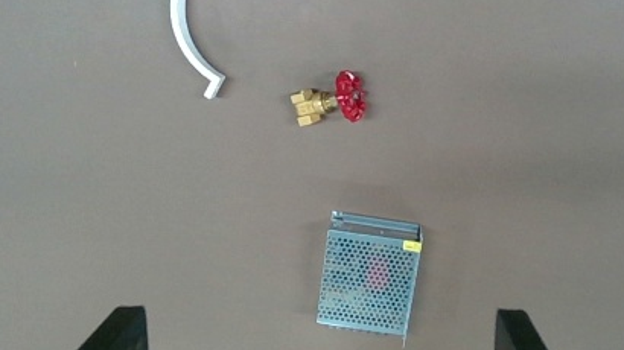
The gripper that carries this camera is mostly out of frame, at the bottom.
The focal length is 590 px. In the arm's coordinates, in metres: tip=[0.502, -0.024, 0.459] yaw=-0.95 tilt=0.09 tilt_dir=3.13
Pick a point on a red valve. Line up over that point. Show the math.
Red valve: pixel (350, 96)
Spot straight below the gripper: (371, 108)
Offset right in the image ≈ -0.018 m
Offset up in the image ≈ 0.018 m
Image right, in the arm's axes = (cos(yaw), sin(yaw)) = (cos(-0.95), sin(-0.95)) = (0.582, -0.813)
Image up, in the arm's axes = (-sin(yaw), cos(yaw)) = (0.813, 0.582)
Move = offset right × image right + offset up × image up = -0.018 × (0.582, -0.813) + 0.018 × (0.813, 0.582) = (0.004, 0.025) m
Goal = tip + move = (0.502, -0.024) + (0.004, 0.025) = (0.506, 0.001) m
Length of the move = √(0.004² + 0.025²) = 0.025 m
Lined up before the move (within 0.02 m)? 0.025 ≥ 0.02, so no
